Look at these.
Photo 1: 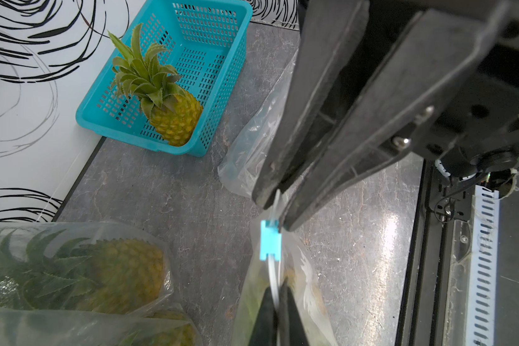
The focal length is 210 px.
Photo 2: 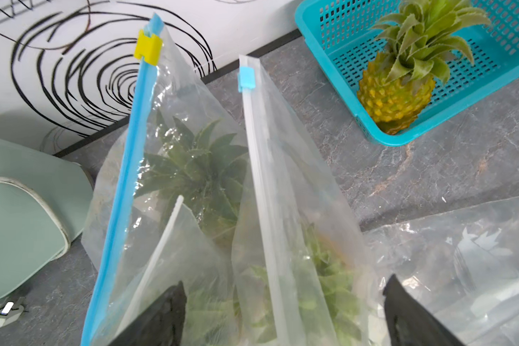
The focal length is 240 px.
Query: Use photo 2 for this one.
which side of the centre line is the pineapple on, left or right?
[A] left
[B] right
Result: B
